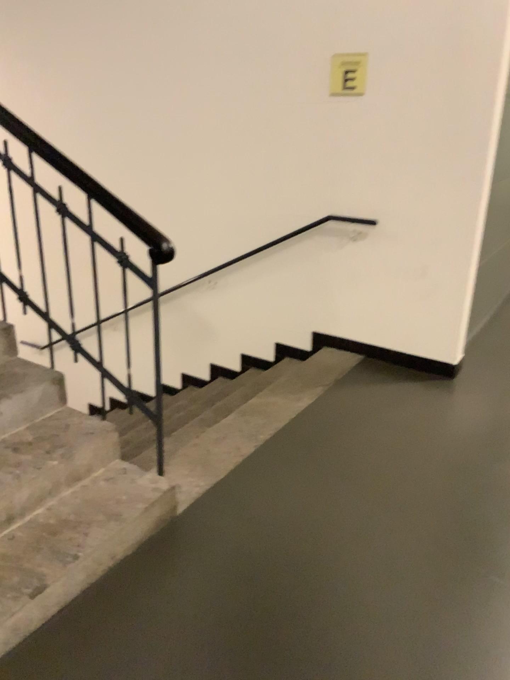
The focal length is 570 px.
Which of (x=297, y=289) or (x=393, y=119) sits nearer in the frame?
(x=393, y=119)

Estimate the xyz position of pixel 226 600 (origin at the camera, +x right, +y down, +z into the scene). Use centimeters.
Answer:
(-9, 87, 184)

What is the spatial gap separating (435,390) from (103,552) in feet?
6.97

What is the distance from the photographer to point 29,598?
1.73 m

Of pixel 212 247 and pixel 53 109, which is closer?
pixel 212 247

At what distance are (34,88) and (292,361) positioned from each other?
10.3 ft

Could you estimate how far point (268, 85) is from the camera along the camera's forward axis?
3.56 metres

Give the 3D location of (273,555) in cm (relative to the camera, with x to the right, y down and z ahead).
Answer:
(7, 80, 204)

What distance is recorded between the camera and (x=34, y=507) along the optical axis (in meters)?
1.99

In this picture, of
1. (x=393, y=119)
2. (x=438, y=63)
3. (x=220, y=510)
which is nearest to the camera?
(x=220, y=510)

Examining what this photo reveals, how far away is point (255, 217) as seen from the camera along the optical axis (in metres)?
3.89

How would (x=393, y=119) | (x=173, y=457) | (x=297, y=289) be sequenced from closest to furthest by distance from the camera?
(x=173, y=457) < (x=393, y=119) < (x=297, y=289)

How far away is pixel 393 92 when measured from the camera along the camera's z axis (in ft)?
10.4

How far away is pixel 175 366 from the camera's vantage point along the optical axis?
4629 millimetres

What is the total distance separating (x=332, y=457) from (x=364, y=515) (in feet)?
1.39

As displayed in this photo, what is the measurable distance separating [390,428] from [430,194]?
1343 mm

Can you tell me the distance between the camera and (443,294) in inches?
131

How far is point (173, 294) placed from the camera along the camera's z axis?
447 centimetres

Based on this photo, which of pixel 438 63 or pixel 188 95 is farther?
pixel 188 95

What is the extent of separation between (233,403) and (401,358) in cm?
114

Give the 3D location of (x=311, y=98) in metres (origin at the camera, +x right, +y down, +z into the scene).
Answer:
(0.34, -1.41, 3.44)

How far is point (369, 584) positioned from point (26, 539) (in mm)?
1150

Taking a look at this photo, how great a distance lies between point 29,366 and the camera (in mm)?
2361
